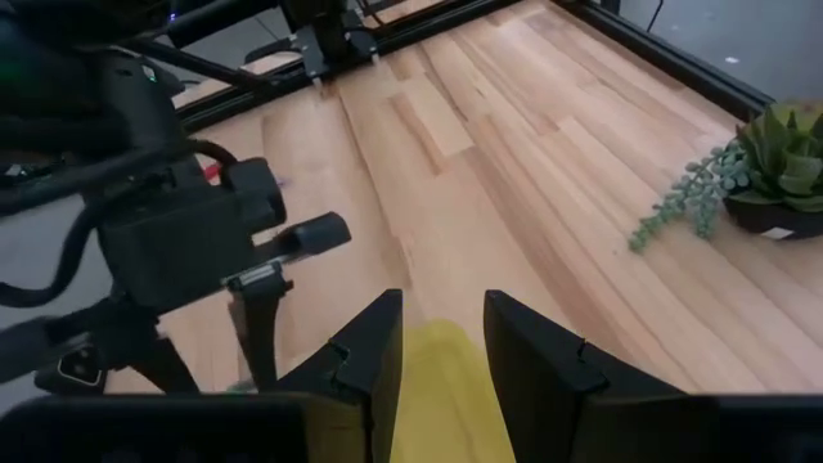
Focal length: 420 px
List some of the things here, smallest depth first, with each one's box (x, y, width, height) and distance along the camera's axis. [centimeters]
1. green potted succulent: [629, 104, 194, 148]; 30.1 cm
2. yellow cloth: [391, 320, 123, 143]; 32.7 cm

